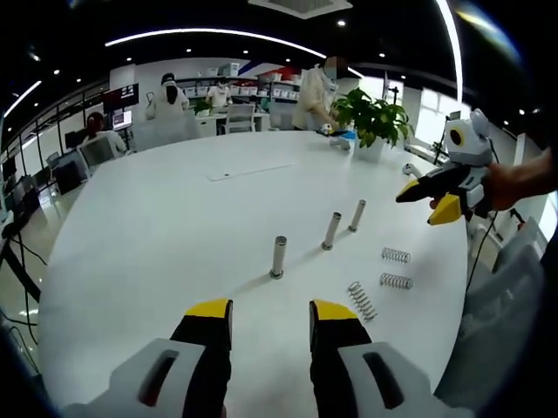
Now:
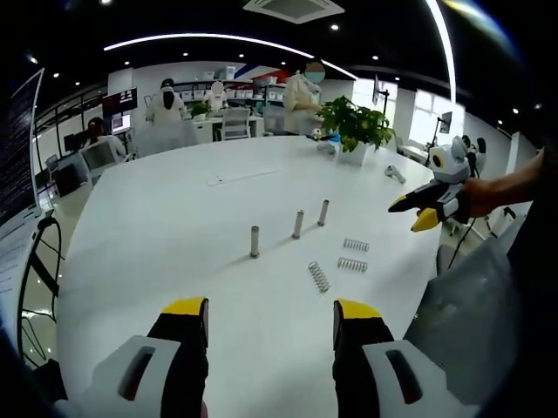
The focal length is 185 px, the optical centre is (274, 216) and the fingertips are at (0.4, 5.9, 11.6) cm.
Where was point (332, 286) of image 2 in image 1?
[378, 313]
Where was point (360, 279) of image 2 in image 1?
[404, 298]
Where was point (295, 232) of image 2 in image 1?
[326, 241]
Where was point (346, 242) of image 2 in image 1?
[385, 252]
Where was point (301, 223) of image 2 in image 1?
[335, 229]
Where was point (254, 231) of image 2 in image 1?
[279, 243]
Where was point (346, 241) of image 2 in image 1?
[385, 251]
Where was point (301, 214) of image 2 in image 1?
[337, 218]
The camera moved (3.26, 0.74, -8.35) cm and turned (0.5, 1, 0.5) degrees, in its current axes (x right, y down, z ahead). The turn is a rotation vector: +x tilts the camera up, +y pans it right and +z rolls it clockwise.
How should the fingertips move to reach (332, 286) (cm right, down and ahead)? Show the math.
Same point in image 1: (378, 313)
Lens distortion: too large to triangulate
Estimated depth ≈ 26.1 cm
Right of the camera ≈ 9.0 cm
Down from the camera ≈ 10.8 cm
From the fingertips = (right, down, depth) - fingertips = (9.0, 10.8, 26.1) - (0.4, 5.9, 11.6) = (8.6, 4.9, 14.5) cm
Would the fingertips close on that exact spot? no
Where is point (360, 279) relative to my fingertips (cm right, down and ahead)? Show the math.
Same point in image 1: (404, 298)
Lens distortion: too large to triangulate
Estimated depth ≈ 27.3 cm
Right of the camera ≈ 14.5 cm
Down from the camera ≈ 10.6 cm
From the fingertips = (right, down, depth) - fingertips = (14.5, 10.6, 27.3) - (0.4, 5.9, 11.6) = (14.1, 4.7, 15.7) cm
Would the fingertips close on that exact spot? no
